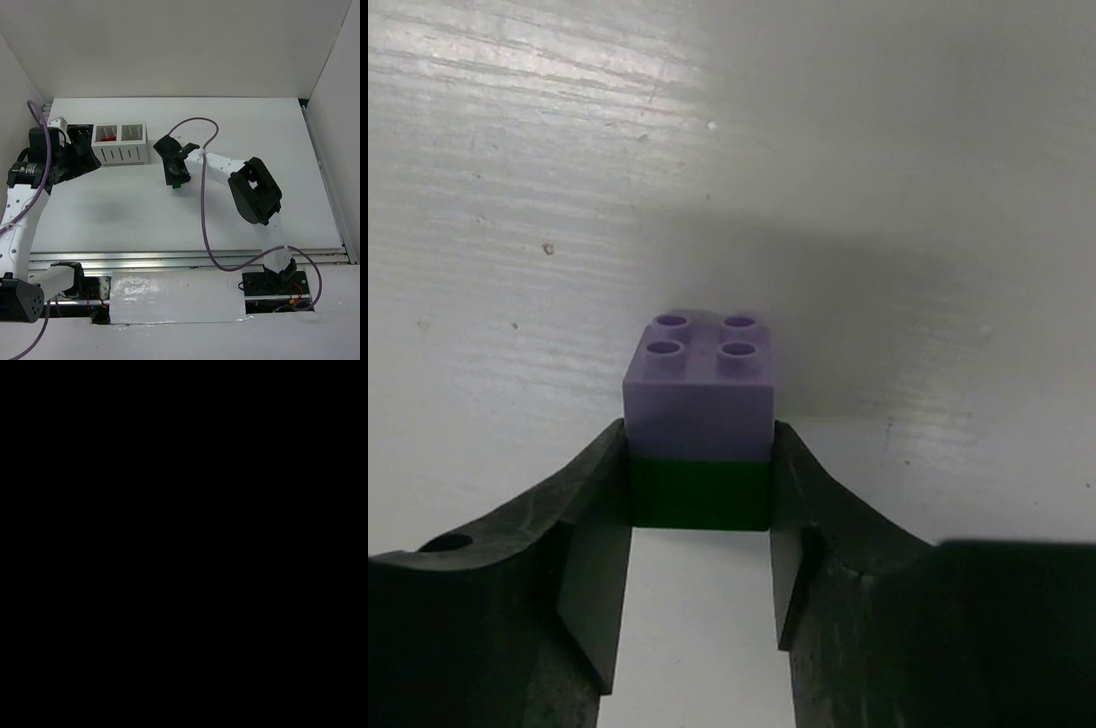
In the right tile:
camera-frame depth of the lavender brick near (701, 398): 5 in.
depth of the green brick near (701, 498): 5 in.
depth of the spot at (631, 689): 8 in.
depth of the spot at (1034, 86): 5 in.
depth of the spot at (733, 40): 5 in.
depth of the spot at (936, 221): 5 in.
